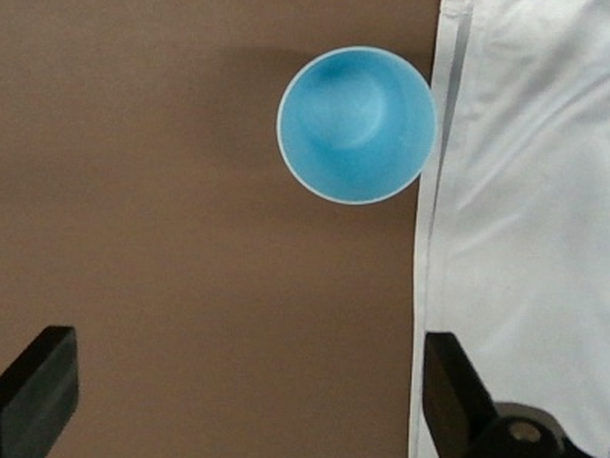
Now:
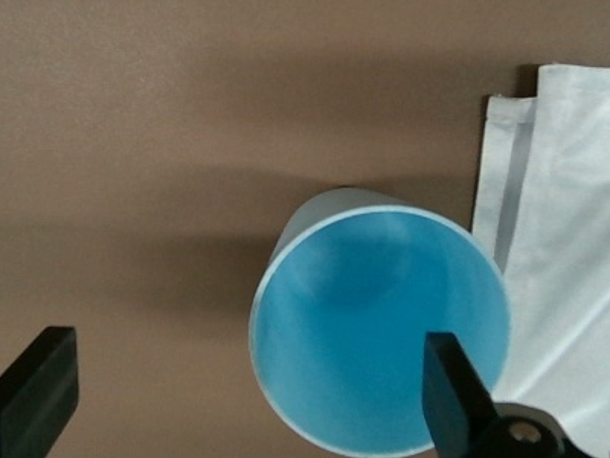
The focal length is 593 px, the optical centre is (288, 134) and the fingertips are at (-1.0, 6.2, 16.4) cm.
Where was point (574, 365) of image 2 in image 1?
[500, 186]
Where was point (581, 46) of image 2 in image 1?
out of view
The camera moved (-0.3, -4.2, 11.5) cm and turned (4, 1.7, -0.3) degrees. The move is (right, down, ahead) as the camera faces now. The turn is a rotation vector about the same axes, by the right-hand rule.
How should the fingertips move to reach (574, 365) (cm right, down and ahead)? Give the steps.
In image 1: (500, 186)
Lens distortion: small
Without the rotation = (500, 186) rotated by (-4, -1.7, 0.3) degrees = (482, 228)
Shift in y = 228 − 365 = -137 px
Pixels from centre = 228 − 134 = 94 px
Depth = (focal length × move down − pixels from centre × move ahead) / shift = (593 × (-4.2) − 94 × 11.5) / (-137) = (-2490.6 − 1081) / (-137) = -3571.6 / (-137) = 26.1 cm
Right of the camera ≈ 12.7 cm
Down from the camera ≈ 10.3 cm
From the fingertips = (right, down, depth) − fingertips = (12.7, 10.3, 26.1) − (-1.0, 6.2, 16.4) = (13.7, 4.1, 9.7) cm
Between the fingers? no
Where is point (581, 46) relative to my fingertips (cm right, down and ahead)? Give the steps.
In image 1: out of view, so can't triangulate
Depth by eye ≈ 24.7 cm
Right of the camera = (x − centre x) × depth / focal length = (581 − 288) × 24.7 / 593 = 12.2 cm
Down from the camera = (y − centre y) × depth / focal length = (46 − 134) × 24.7 / 593 = -3.7 cm
From the fingertips = (right, down, depth) − fingertips = (12.2, -3.7, 24.7) − (-1.0, 6.2, 16.4) = (13.2, -9.9, 8.3) cm
Between the fingers? no
